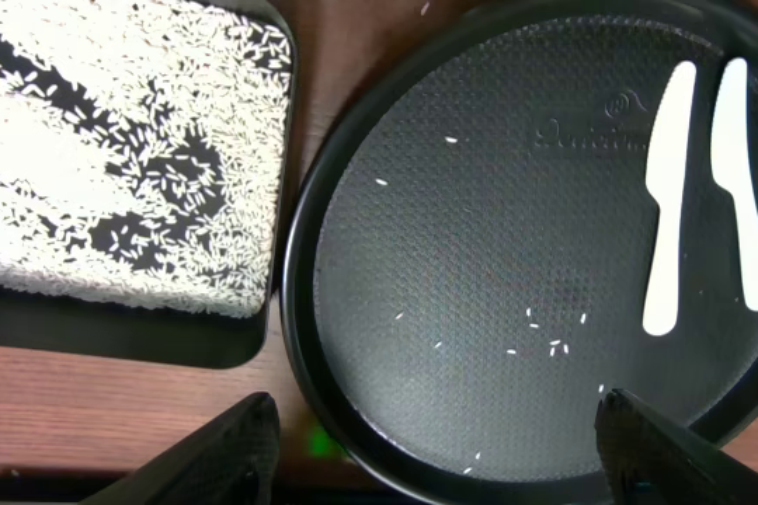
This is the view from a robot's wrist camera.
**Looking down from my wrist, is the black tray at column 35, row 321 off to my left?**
Yes

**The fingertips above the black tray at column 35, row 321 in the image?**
No

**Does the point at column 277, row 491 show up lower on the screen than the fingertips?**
Yes

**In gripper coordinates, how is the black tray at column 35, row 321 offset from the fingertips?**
Left: 0.217 m, down: 0.068 m and forward: 0.130 m

